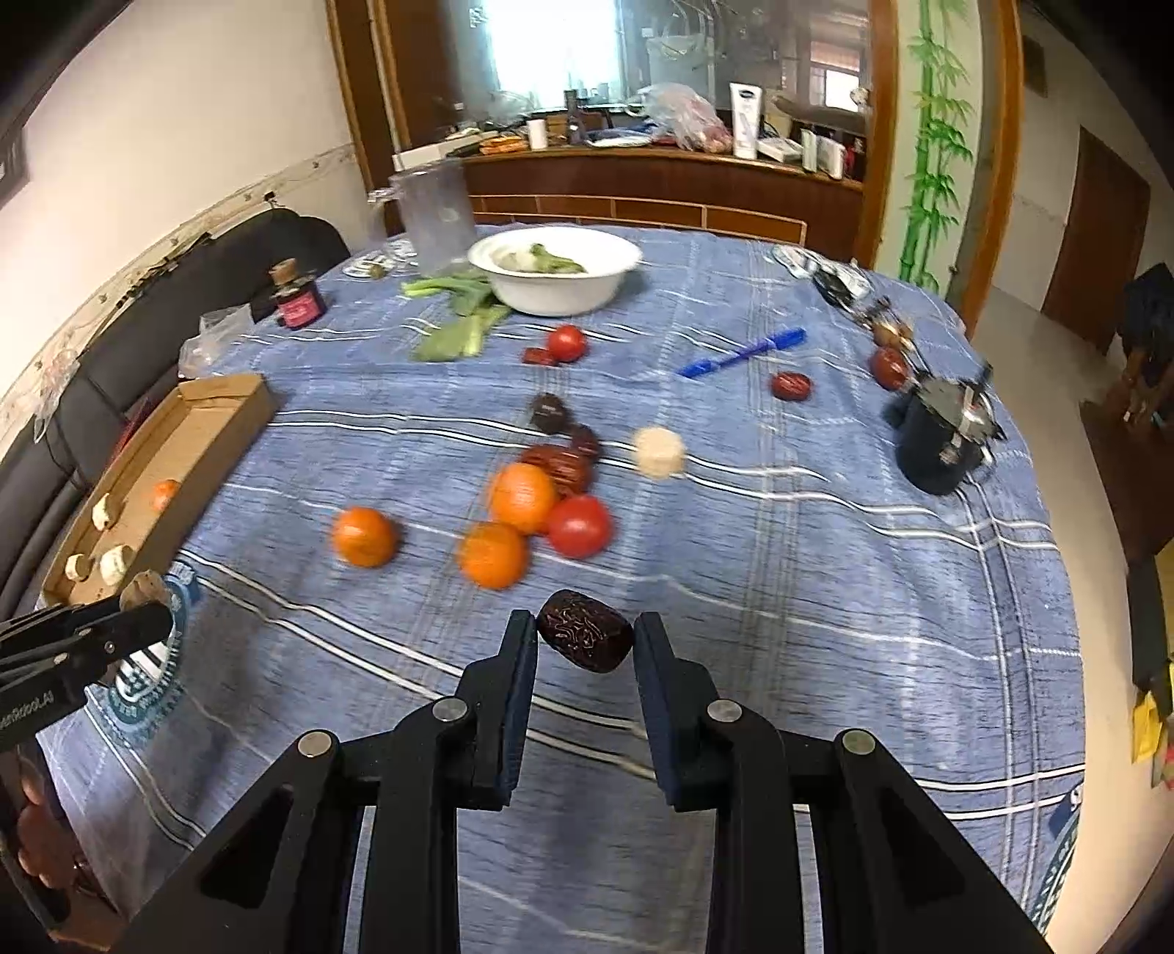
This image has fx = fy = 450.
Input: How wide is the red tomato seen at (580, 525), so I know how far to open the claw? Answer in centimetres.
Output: about 3.2 cm
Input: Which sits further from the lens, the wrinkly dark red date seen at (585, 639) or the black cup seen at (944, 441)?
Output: the black cup
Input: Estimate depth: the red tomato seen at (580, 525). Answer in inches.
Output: about 8.2 in
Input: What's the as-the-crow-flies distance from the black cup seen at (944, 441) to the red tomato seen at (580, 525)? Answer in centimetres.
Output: about 21.3 cm
